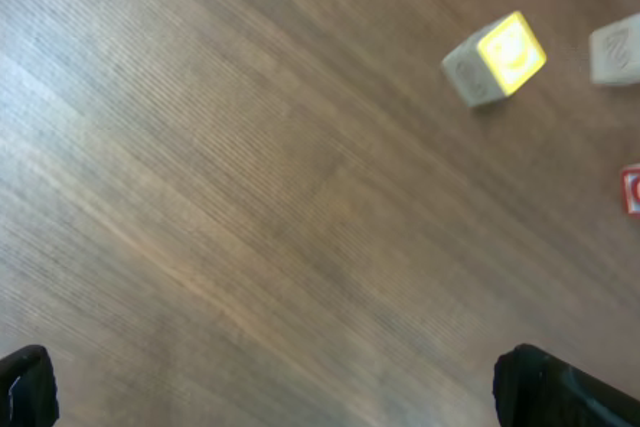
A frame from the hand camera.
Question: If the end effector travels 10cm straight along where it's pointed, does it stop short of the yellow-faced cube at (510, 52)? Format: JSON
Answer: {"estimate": true}

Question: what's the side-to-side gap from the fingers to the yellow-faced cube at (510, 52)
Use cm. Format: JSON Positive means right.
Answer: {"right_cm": 10.9}

